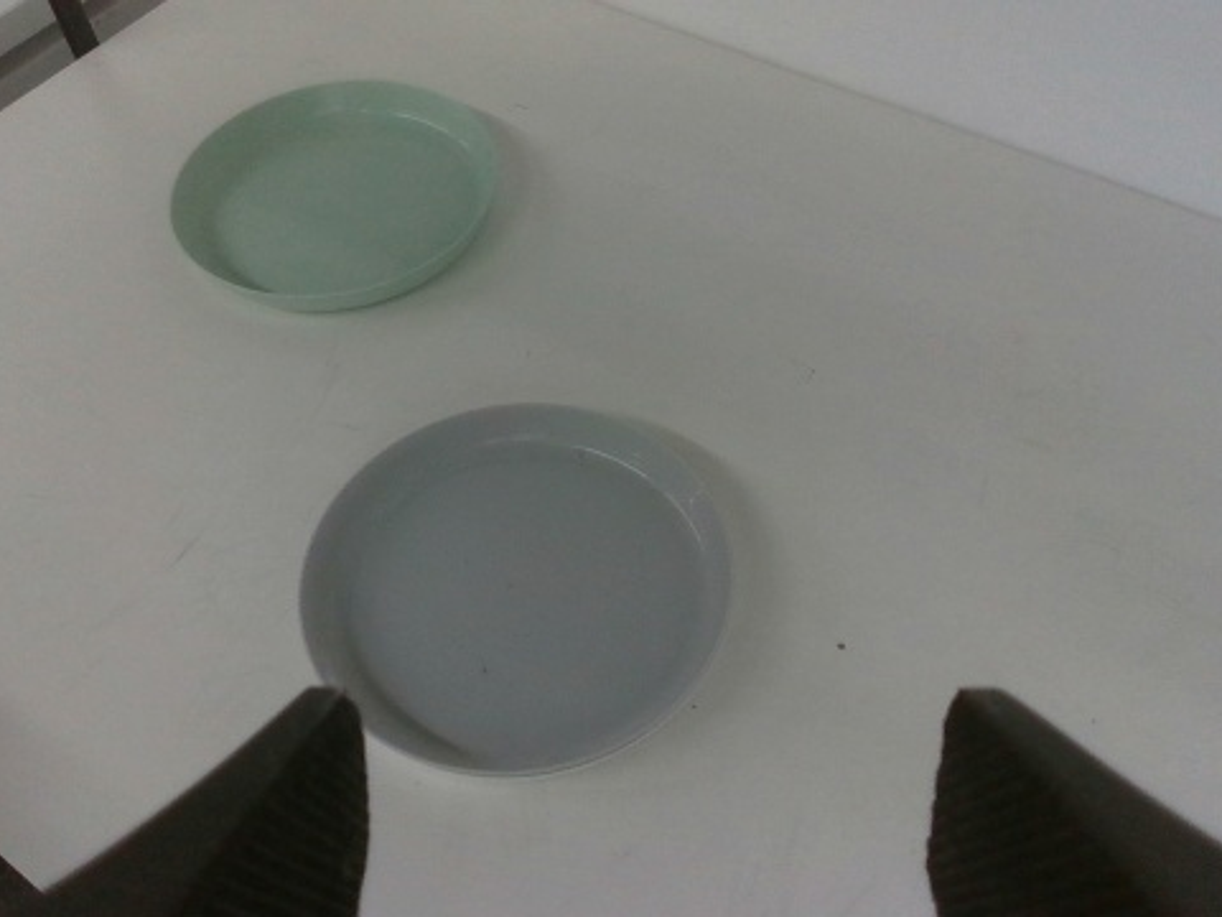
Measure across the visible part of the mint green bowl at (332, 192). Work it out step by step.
Actual size ≈ 18.4 cm
Opposite edges: (174, 223), (498, 169)
Size in the image = √((498 - 174)² + (223 - 169)²) = 328 px
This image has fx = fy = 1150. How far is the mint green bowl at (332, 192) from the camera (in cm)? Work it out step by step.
Distance = focal length × actual size / size in the image = 1150 × 18.4 / 328 = 64.5 cm
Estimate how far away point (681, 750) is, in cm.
45.5
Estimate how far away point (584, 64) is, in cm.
72.9
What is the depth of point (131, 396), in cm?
59.2
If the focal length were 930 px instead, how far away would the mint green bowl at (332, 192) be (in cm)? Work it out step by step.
Distance = focal length × actual size / size in the image = 930 × 18.4 / 328 = 52.2 cm
